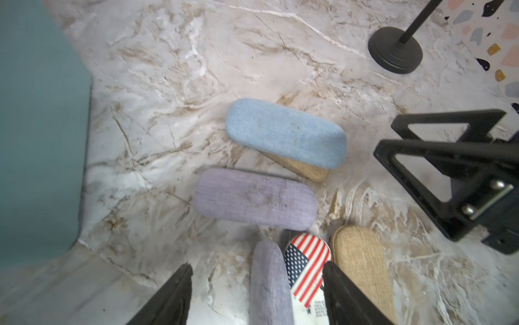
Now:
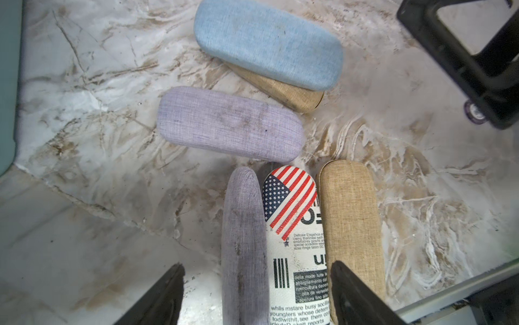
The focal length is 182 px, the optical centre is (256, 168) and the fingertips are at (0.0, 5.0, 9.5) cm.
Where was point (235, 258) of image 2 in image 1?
out of view
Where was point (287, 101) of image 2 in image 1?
[301, 174]
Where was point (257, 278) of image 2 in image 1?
out of view
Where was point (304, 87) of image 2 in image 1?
[316, 166]
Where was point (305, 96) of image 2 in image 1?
[316, 170]
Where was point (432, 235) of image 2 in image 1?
[442, 293]
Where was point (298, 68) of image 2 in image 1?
[310, 154]
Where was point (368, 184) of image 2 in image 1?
[377, 249]
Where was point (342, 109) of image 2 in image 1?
[348, 174]
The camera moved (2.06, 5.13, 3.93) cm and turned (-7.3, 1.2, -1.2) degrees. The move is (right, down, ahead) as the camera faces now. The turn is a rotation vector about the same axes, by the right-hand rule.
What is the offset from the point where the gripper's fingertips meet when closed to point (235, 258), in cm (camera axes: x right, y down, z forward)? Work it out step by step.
Match in image 1: out of view, so can't triangulate
Depth by eye ≈ 13.8 cm
Right of the camera ≈ -1.6 cm
Down from the camera ≈ 6.3 cm
From the fingertips = (right, down, depth) - fingertips = (-1.6, 6.3, 13.8) - (0.0, 5.0, 9.5) = (-1.6, 1.3, 4.3) cm
If I closed now, would that point be between the fingertips? no
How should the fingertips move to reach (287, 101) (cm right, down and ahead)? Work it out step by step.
Match in image 1: (301, 174)
Lens distortion: small, but non-square pixels can throw off triangulation
Depth by eye ≈ 21.8 cm
Right of the camera ≈ 3.7 cm
Down from the camera ≈ -7.5 cm
From the fingertips = (right, down, depth) - fingertips = (3.7, -7.5, 21.8) - (0.0, 5.0, 9.5) = (3.7, -12.5, 12.3) cm
If I closed now, would that point be between the fingertips? no
